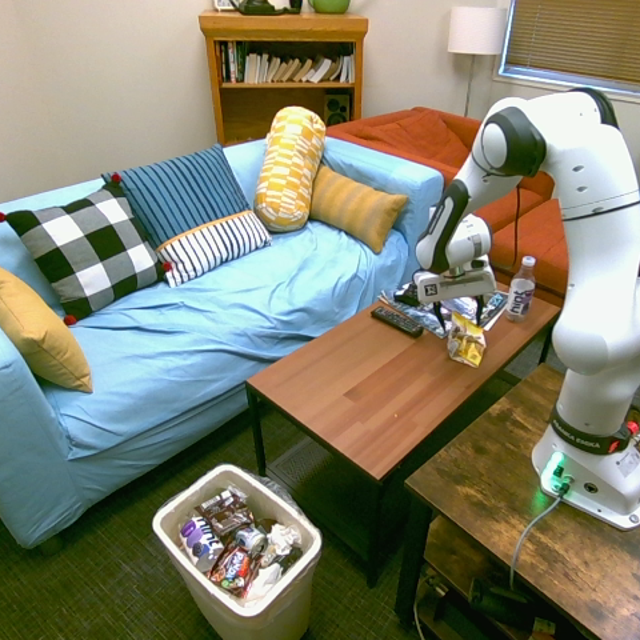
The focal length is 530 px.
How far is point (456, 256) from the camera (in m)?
1.16
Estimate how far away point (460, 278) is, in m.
1.33
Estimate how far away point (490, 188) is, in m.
0.99
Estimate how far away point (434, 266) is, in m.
1.16
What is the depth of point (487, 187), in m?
0.99
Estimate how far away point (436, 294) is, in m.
1.35
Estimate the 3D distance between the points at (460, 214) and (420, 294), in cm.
34.7
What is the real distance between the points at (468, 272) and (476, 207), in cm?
29.5
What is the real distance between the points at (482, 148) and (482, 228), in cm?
24.6
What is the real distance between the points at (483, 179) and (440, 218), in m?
0.13
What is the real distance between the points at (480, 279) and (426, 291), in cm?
13.8
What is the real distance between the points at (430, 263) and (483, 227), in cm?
14.6
